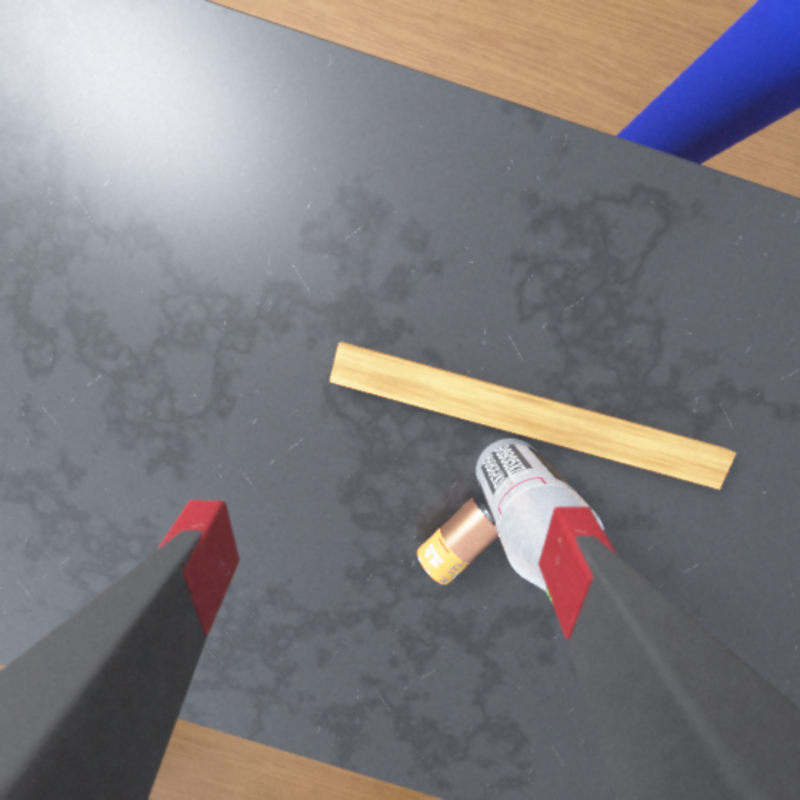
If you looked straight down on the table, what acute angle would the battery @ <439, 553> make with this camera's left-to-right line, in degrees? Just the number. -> 48
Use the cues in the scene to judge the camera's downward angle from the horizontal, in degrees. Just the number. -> 79
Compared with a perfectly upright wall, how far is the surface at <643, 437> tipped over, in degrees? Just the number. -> 89
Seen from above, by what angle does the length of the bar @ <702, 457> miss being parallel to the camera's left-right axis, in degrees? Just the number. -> 15
